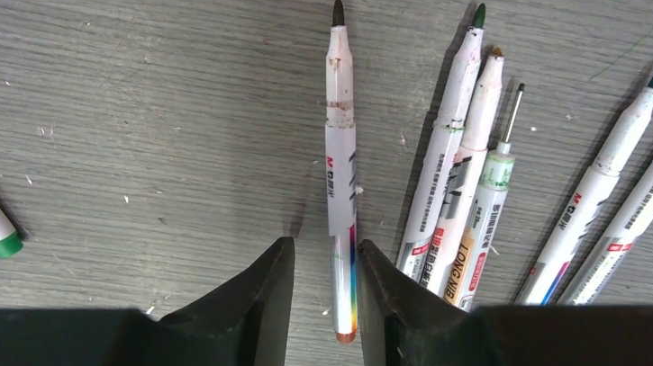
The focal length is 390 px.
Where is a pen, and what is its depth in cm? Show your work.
Location: (598, 182)
Endpoints: (582, 179), (609, 194)
Size in pixels = sqrt((609 - 582)**2 + (194 - 179)**2) = 31 px
True size ~ 1.0 cm
Distance from the camera = focal length * true size / size in pixels = 390 * 1.0 / 31 = 12.6 cm
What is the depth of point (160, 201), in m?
0.146
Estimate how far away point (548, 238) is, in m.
0.156
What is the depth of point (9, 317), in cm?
3.4
